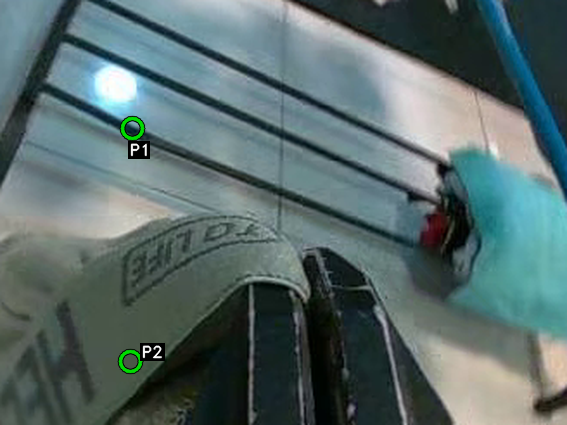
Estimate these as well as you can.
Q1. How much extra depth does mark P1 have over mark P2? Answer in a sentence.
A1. The distance from the camera to mark P1 exceeds that to mark P2 by 34.9 inches.

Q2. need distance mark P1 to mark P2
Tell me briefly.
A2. Straight-line distance, mark P1 to mark P2: 36.2 inches.

